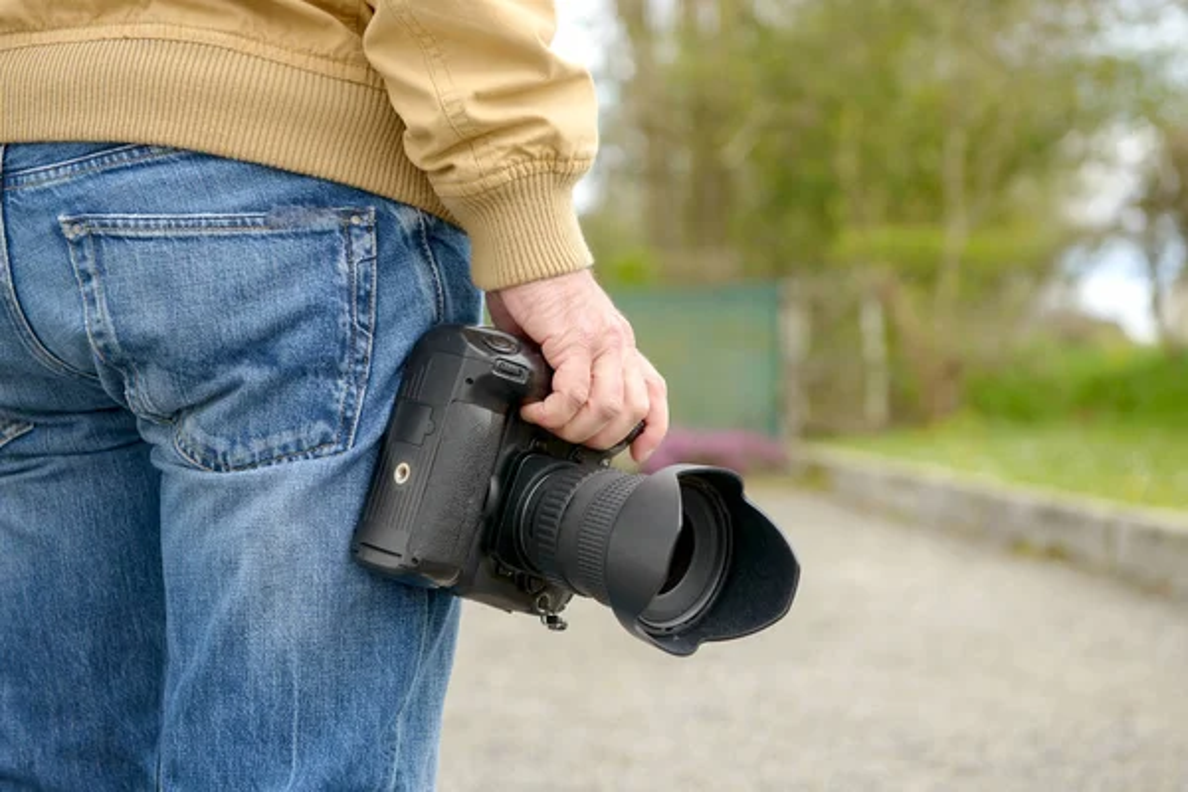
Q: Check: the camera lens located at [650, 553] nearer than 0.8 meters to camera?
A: No
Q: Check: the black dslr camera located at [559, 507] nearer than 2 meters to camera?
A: Yes
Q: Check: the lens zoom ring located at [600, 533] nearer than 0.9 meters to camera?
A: No
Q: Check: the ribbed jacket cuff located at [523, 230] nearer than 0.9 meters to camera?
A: No
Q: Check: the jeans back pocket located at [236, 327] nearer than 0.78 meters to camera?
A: No
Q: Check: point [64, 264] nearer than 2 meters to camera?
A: Yes
